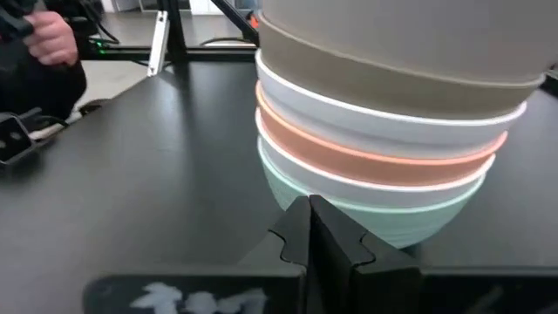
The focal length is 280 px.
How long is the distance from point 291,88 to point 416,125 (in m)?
0.054

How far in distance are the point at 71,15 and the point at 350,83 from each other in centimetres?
76.6

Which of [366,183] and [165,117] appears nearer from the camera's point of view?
[366,183]

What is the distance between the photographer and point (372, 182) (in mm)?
131

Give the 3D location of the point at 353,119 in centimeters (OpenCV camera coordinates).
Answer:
(3.0, -1.6, 11.5)

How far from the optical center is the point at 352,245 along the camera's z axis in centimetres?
6.5

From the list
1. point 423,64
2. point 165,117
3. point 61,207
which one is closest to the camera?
point 423,64

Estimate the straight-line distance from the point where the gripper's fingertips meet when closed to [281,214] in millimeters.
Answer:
138

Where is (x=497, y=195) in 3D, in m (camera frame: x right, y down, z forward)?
(0.199, 0.035, 0.256)

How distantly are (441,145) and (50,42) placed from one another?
2.050ft

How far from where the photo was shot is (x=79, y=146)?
0.339 m

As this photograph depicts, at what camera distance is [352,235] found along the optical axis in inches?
2.77

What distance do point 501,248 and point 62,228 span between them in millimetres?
351

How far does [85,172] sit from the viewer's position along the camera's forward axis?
298mm

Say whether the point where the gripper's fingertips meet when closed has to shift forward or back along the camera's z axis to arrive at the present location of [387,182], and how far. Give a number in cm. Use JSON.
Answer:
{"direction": "forward", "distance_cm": 2.0}

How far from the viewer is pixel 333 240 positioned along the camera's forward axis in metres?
0.070

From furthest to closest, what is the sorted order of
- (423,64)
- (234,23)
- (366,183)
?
1. (234,23)
2. (366,183)
3. (423,64)

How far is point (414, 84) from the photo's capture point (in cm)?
10.2

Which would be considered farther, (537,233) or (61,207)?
(61,207)

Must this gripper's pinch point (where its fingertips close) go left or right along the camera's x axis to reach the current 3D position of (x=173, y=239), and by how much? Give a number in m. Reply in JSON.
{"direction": "left", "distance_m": 0.097}

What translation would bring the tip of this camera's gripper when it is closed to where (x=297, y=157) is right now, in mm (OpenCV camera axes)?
(-2, -19, 34)

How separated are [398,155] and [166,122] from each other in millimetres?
347

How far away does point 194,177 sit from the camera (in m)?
0.288

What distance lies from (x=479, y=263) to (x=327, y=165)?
0.504 feet

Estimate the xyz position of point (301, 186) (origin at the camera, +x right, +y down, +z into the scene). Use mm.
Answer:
(11, 15, 150)

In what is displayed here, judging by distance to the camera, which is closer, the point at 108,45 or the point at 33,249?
the point at 33,249

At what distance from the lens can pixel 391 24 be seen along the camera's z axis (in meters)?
0.094
